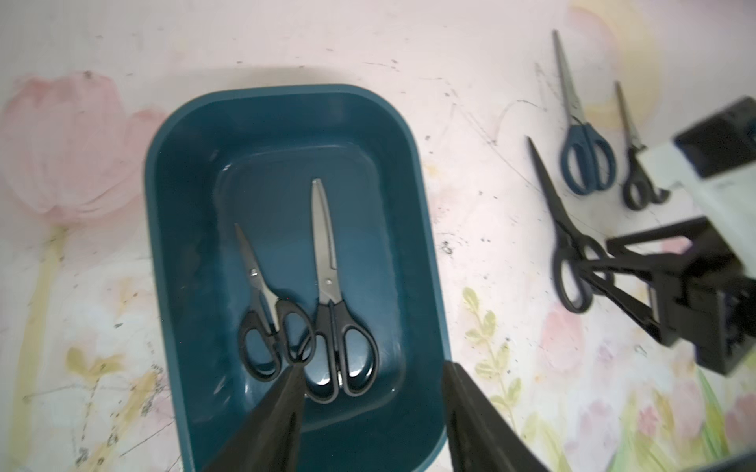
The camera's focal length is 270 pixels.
What is the separation between the fingertips and the dark teal storage box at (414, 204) (centimeters)? Just the number.
Answer: 11.9
